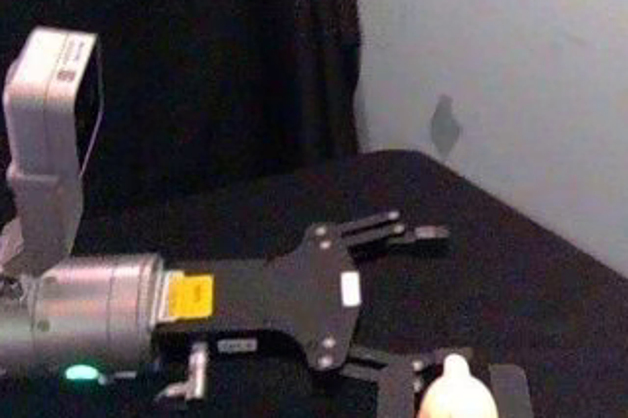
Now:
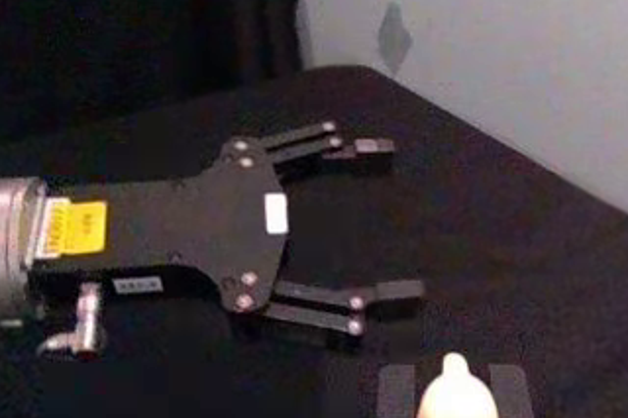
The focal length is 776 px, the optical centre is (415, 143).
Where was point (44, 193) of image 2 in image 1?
[163, 267]
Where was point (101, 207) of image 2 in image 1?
[208, 279]
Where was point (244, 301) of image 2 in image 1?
[325, 361]
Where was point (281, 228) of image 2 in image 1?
[355, 301]
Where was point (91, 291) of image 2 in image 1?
[200, 349]
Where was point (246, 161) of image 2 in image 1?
[325, 244]
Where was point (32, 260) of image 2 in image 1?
[155, 322]
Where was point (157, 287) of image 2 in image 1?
[253, 348]
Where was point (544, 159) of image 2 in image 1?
[583, 243]
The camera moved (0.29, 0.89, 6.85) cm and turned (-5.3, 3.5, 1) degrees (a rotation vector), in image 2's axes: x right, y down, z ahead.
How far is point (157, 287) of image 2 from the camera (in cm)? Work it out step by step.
In image 1: (253, 348)
Lens distortion: small
With the camera's turn undone = (253, 348) rotated by (5.3, -3.5, -1) degrees = (210, 278)
Parallax in x = 210 - 157 = 53 px
Pixels from centre = 210 - 415 = -205 px
Depth = (focal length * move right - pixels from centre * move ahead) / parallax = (776 * 0.29 - (-205) * 6.85) / 53 = (225.04 - (-1404.25)) / 53 = 1629.29 / 53 = 30.7 cm
